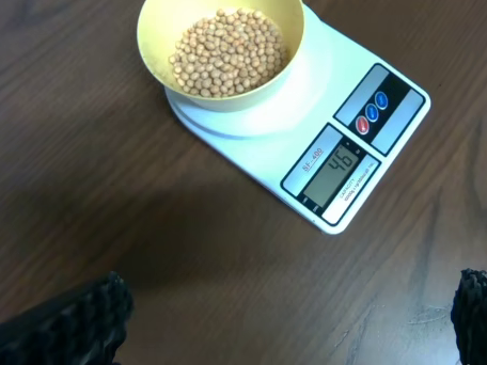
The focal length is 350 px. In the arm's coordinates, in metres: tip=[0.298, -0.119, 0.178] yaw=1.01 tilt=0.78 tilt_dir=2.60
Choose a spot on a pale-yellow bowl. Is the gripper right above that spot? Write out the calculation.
Pale-yellow bowl: at (184, 1)
Spot straight below the gripper: (298, 291)
Offset right in the picture ≈ -0.089 m
Offset up in the picture ≈ 0.216 m
Picture right, in the arm's axes = (cos(yaw), sin(yaw)) = (cos(1.01), sin(1.01)) = (0.532, 0.847)
Picture up, in the arm's axes = (-sin(yaw), cos(yaw)) = (-0.847, 0.532)
Move = offset right × picture right + offset up × picture up = -0.089 × (0.532, 0.847) + 0.216 × (-0.847, 0.532) = (-0.230, 0.040) m
Target = tip + move = (0.298, -0.119) + (-0.230, 0.040) = (0.068, -0.079) m
Length of the move = √((-0.230)² + 0.040²) = 0.233 m
Lined up (within 0.02 m)? 0.233 ≥ 0.02, so no
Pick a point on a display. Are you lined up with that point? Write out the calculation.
Display: at (341, 162)
Spot straight below the gripper: (298, 291)
Offset right in the picture ≈ 0.034 m
Offset up in the picture ≈ 0.100 m
Picture right, in the arm's axes = (cos(yaw), sin(yaw)) = (cos(1.01), sin(1.01)) = (0.532, 0.847)
Picture up, in the arm's axes = (-sin(yaw), cos(yaw)) = (-0.847, 0.532)
Move = offset right × picture right + offset up × picture up = 0.034 × (0.532, 0.847) + 0.100 × (-0.847, 0.532) = (-0.067, 0.082) m
Target = tip + move = (0.298, -0.119) + (-0.067, 0.082) = (0.231, -0.037) m
Length of the move = √((-0.067)² + 0.082²) = 0.106 m
Lined up (within 0.02 m)? 0.106 ≥ 0.02, so no
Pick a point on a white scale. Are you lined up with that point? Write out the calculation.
White scale: at (315, 141)
Spot straight below the gripper: (298, 291)
Offset right in the picture ≈ 0.014 m
Offset up in the picture ≈ 0.116 m
Picture right, in the arm's axes = (cos(yaw), sin(yaw)) = (cos(1.01), sin(1.01)) = (0.532, 0.847)
Picture up, in the arm's axes = (-sin(yaw), cos(yaw)) = (-0.847, 0.532)
Move = offset right × picture right + offset up × picture up = 0.014 × (0.532, 0.847) + 0.116 × (-0.847, 0.532) = (-0.091, 0.074) m
Target = tip + move = (0.298, -0.119) + (-0.091, 0.074) = (0.207, -0.045) m
Length of the move = √((-0.091)² + 0.074²) = 0.117 m
Lined up (within 0.02 m)? 0.117 ≥ 0.02, so no
